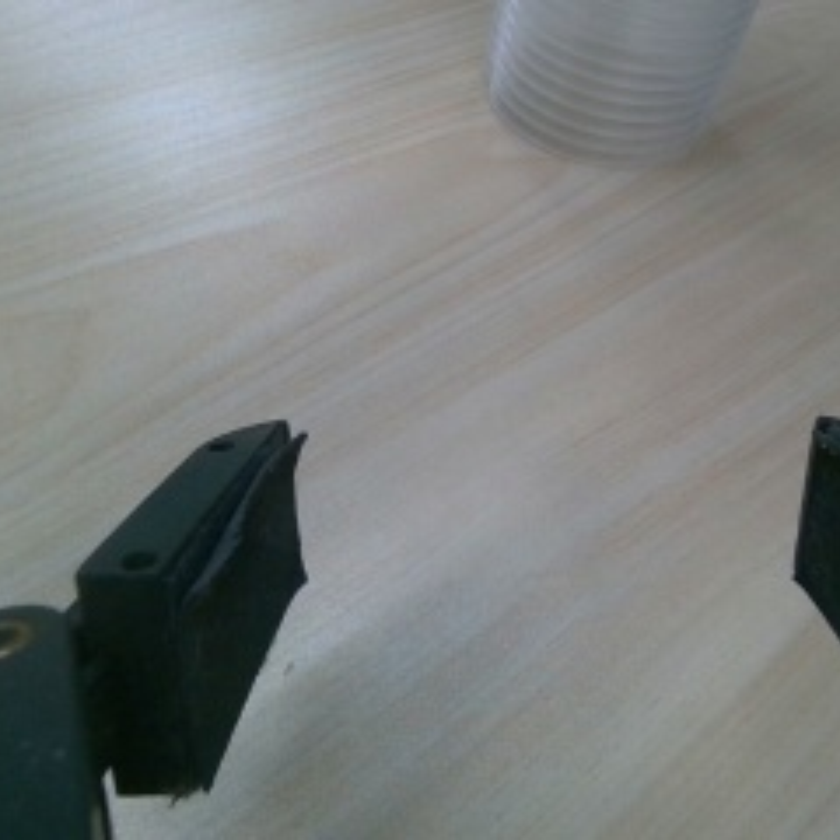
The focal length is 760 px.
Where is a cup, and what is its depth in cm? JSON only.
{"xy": [607, 68], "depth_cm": 19.9}
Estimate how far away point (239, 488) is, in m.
0.081
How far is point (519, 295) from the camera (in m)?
0.189
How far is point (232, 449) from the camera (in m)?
0.088
